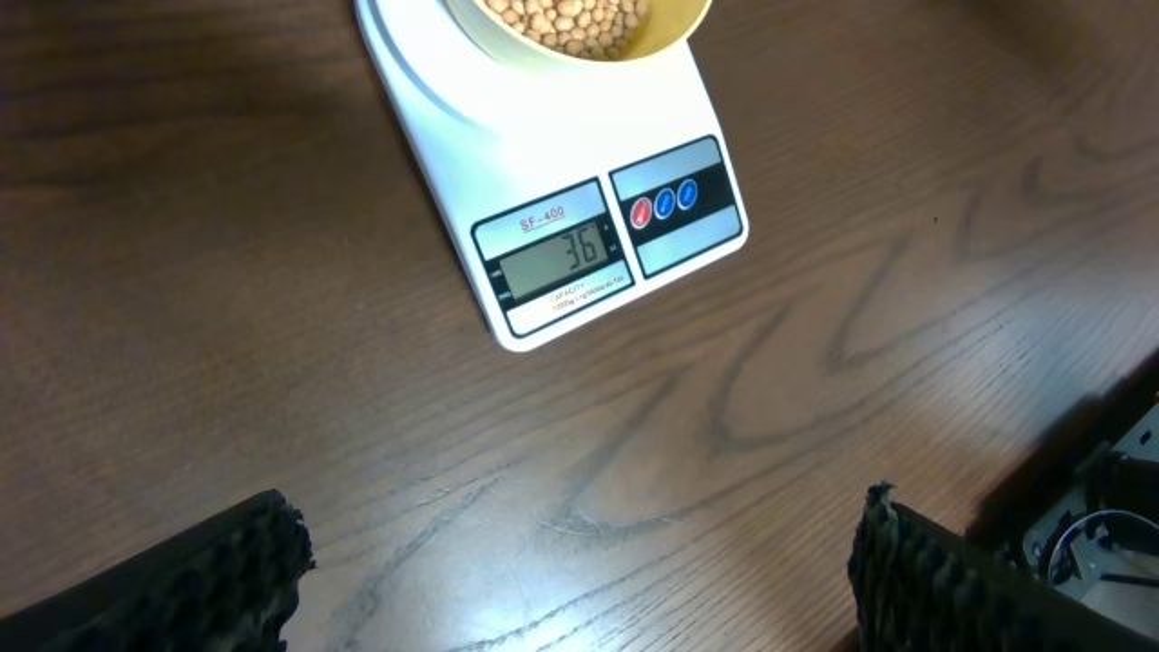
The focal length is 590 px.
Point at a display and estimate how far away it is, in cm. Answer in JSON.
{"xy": [569, 252], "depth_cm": 27.5}
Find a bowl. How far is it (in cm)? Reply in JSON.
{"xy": [670, 29], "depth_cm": 23.8}
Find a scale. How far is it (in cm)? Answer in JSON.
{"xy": [576, 169], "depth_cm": 27.4}
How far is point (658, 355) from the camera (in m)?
0.311
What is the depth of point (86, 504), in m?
0.216
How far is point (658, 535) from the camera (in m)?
0.306
